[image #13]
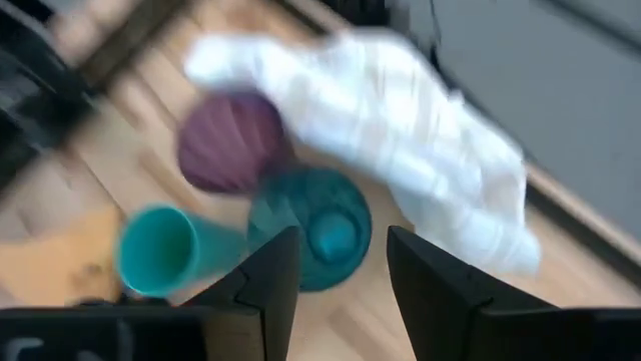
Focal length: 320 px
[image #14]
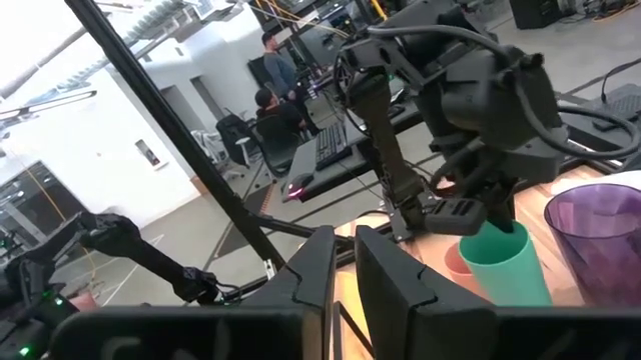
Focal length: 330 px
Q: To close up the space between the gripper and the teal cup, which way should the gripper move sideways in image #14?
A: Right
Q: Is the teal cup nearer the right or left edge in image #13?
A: Left
